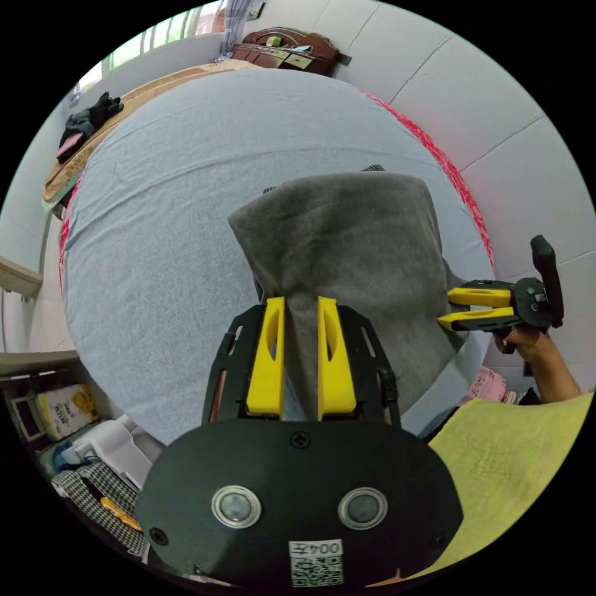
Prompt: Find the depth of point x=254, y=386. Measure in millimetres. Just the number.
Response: 68

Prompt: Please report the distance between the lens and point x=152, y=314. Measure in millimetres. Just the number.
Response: 141

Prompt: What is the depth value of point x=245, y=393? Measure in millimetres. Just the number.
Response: 65

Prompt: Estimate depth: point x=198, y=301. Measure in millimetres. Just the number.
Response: 158

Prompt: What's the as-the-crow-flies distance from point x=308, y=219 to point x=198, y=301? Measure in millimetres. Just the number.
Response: 134

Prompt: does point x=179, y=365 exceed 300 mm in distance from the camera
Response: No

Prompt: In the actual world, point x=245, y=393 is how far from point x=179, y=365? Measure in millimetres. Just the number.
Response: 129

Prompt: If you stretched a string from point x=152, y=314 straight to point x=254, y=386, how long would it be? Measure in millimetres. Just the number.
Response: 156

